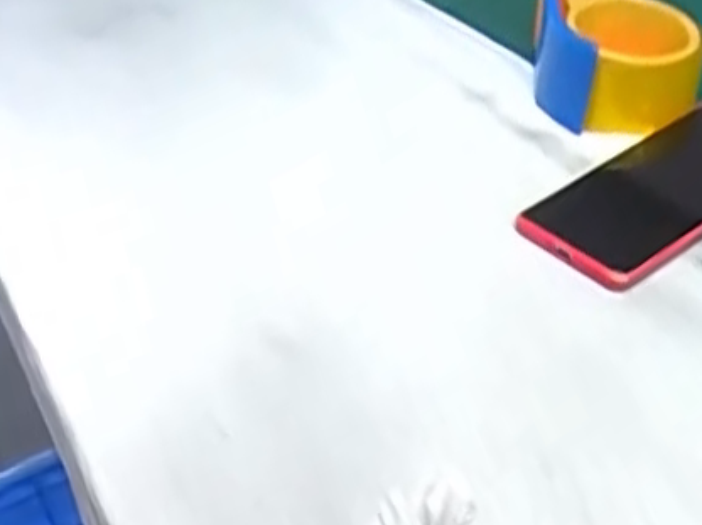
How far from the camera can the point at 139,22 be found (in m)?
0.823

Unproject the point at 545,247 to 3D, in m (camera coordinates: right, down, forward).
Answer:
(0.103, -0.008, 0.534)

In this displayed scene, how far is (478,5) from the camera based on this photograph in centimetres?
84.2

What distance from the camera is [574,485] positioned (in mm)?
426

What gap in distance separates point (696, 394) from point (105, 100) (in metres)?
0.641

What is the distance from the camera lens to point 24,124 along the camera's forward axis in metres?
0.970

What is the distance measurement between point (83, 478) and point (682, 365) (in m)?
0.287

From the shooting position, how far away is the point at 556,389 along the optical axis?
1.521ft

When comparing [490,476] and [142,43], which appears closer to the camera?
[490,476]

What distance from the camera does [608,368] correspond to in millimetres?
476

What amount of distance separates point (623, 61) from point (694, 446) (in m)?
0.249

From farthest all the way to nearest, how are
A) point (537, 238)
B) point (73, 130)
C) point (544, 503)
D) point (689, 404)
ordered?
point (73, 130)
point (537, 238)
point (689, 404)
point (544, 503)

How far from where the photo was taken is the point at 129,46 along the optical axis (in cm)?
84.9

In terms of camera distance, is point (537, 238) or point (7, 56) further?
point (7, 56)

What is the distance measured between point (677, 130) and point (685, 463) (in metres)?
0.238

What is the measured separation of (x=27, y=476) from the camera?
0.957 meters

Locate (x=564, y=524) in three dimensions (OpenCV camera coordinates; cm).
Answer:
(8.7, 10.7, 41.3)

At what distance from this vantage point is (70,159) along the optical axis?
3.381 feet

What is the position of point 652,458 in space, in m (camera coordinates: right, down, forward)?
(0.130, 0.085, 0.438)

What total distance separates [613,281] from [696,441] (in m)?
0.100

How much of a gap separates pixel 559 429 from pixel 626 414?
3.4cm

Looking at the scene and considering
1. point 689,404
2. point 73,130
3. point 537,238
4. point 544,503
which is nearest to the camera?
point 544,503

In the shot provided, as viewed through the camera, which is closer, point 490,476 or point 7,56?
point 490,476
